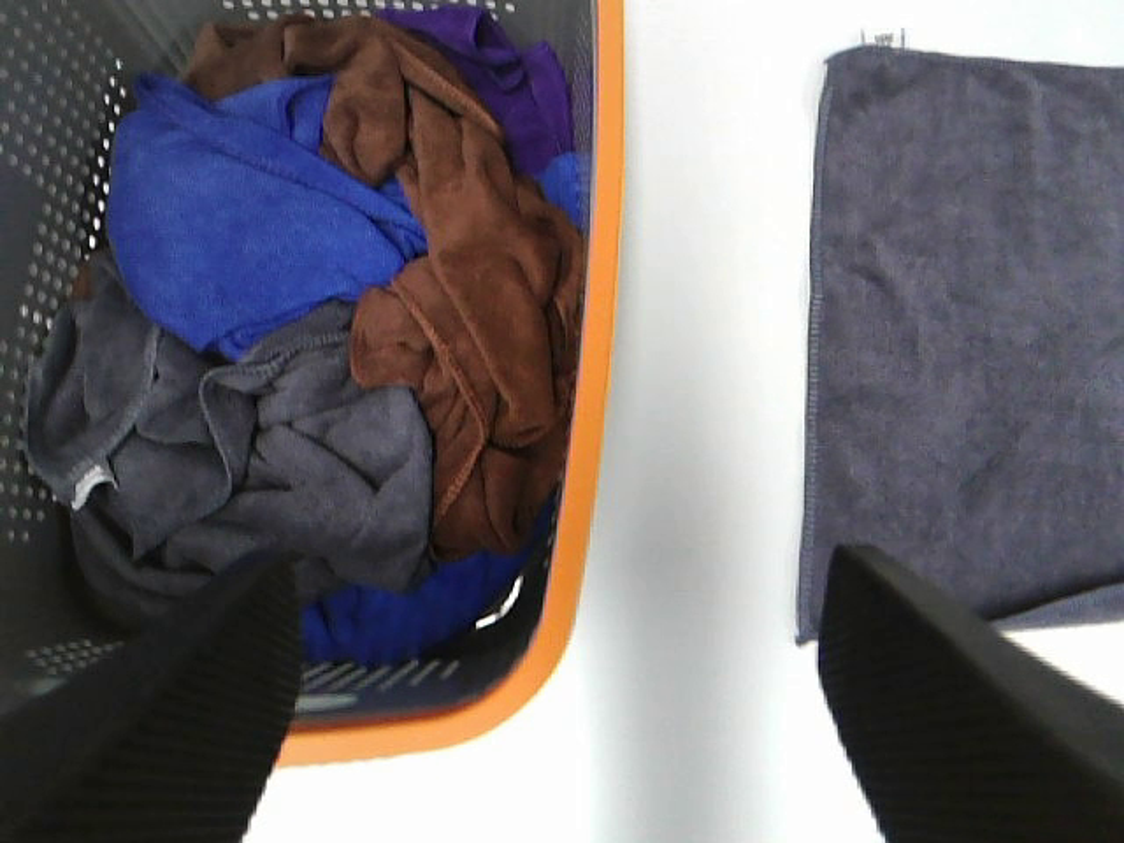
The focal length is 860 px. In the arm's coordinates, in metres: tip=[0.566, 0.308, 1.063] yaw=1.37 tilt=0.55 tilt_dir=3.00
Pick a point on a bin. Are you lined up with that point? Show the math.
Bin: at (72, 53)
Where the gripper would land: (562, 577)
Gap right in the image ≈ -0.234 m
Gap up in the image ≈ 0.234 m
Image right, in the arm's axes = (cos(yaw), sin(yaw)) = (cos(1.37), sin(1.37)) = (0.199, 0.980)
Image up, in the arm's axes = (-sin(yaw), cos(yaw)) = (-0.980, 0.199)
Move = gap right · image right + gap up · image up = -0.234 · (0.199, 0.980) + 0.234 · (-0.980, 0.199) = (-0.276, -0.183) m
Target = tip + move = (0.566, 0.308) + (-0.276, -0.183) = (0.290, 0.125) m
Distance to move = √((-0.276)² + (-0.183)²) = 0.331 m
Lined up (within 0.02 m)? 0.331 ≥ 0.02, so no
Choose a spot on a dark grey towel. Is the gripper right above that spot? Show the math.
Dark grey towel: at (264, 452)
Where the gripper would land: (562, 577)
Gap right in the image ≈ -0.135 m
Gap up in the image ≈ 0.049 m
Image right, in the arm's axes = (cos(yaw), sin(yaw)) = (cos(1.37), sin(1.37)) = (0.199, 0.980)
Image up, in the arm's axes = (-sin(yaw), cos(yaw)) = (-0.980, 0.199)
Move = gap right · image right + gap up · image up = -0.135 · (0.199, 0.980) + 0.049 · (-0.980, 0.199) = (-0.075, -0.123) m
Target = tip + move = (0.566, 0.308) + (-0.075, -0.123) = (0.491, 0.185) m
Distance to move = √((-0.075)² + (-0.123)²) = 0.144 m
Lined up (within 0.02 m)? 0.144 ≥ 0.02, so no
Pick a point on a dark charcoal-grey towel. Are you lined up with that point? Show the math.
Dark charcoal-grey towel: at (966, 355)
Where the gripper would land: (562, 577)
Gap right in the image ≈ 0.216 m
Gap up in the image ≈ 0.113 m
Image right, in the arm's axes = (cos(yaw), sin(yaw)) = (cos(1.37), sin(1.37)) = (0.199, 0.980)
Image up, in the arm's axes = (-sin(yaw), cos(yaw)) = (-0.980, 0.199)
Move = gap right · image right + gap up · image up = 0.216 · (0.199, 0.980) + 0.113 · (-0.980, 0.199) = (-0.068, 0.234) m
Target = tip + move = (0.566, 0.308) + (-0.068, 0.234) = (0.498, 0.542) m
Distance to move = √((-0.068)² + 0.234²) = 0.244 m
Lined up (within 0.02 m)? 0.244 ≥ 0.02, so no
